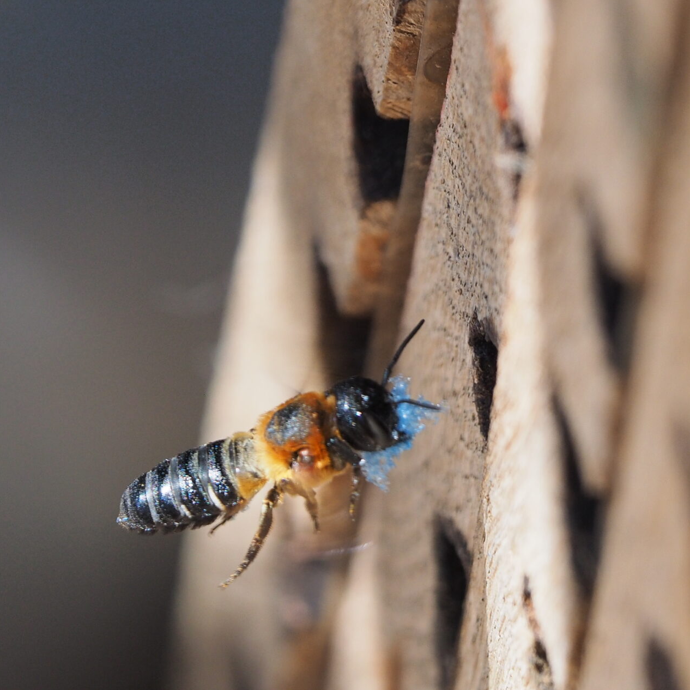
Q: I want the one farther from the camera, the small blue foam scrap or the point at (155, 120).
A: the point at (155, 120)
Q: How far away from the viewer does the bee at pixel (284, 457) sit? Use centimeters. Say it as you would aloud.
A: seven centimetres
Q: Measure the straight-line distance from the bee at pixel (284, 457) to the small blue foam scrap at pixel (407, 427). Use centimeters. Say it as you would aloud.
A: one centimetre
